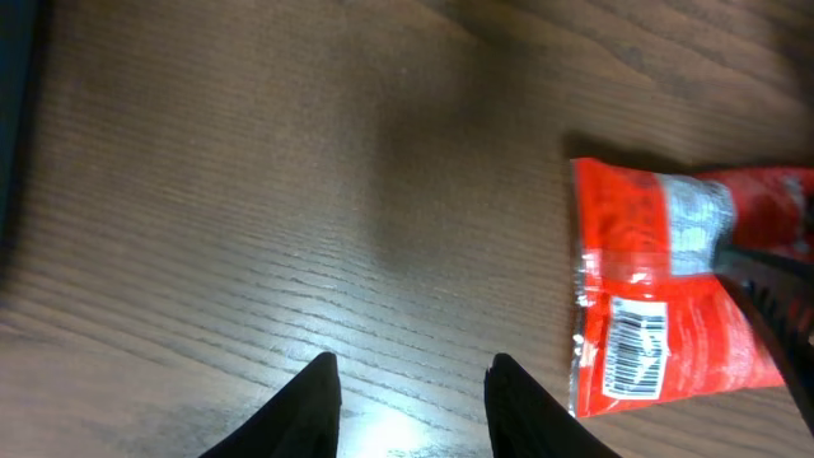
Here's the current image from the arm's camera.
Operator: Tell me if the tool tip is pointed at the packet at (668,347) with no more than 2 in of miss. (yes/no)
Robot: no
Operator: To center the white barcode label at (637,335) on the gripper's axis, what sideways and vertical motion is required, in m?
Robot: You'd move 0.095 m to the right and 0.042 m down.
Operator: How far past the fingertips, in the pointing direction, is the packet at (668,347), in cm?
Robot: Approximately 6.0 cm.
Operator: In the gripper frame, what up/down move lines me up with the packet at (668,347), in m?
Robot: The gripper's vertical error to the packet at (668,347), expressed in its own frame, is 0.046 m down.
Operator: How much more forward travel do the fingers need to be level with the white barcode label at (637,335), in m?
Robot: Around 0.063 m to go.
